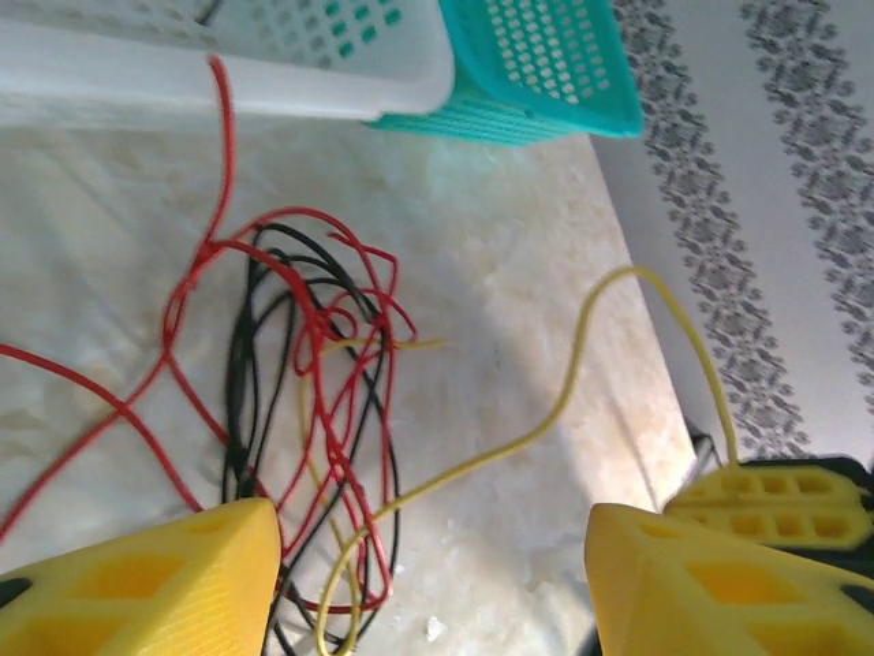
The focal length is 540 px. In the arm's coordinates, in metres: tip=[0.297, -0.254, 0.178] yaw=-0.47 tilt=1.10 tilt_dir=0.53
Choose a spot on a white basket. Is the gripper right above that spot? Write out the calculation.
White basket: at (83, 62)
Where the gripper would land: (113, 539)
Gap right in the image ≈ -0.064 m
Gap up in the image ≈ 0.101 m
Image right, in the arm's axes = (cos(yaw), sin(yaw)) = (cos(-0.47), sin(-0.47)) = (0.892, -0.453)
Image up, in the arm's axes = (-sin(yaw), cos(yaw)) = (0.453, 0.892)
Move = gap right × image right + gap up × image up = -0.064 × (0.892, -0.453) + 0.101 × (0.453, 0.892) = (-0.011, 0.119) m
Goal = tip + move = (0.297, -0.254) + (-0.011, 0.119) = (0.286, -0.135) m
Distance to move = √((-0.011)² + 0.119²) = 0.120 m
Lined up (within 0.02 m)? 0.120 ≥ 0.02, so no
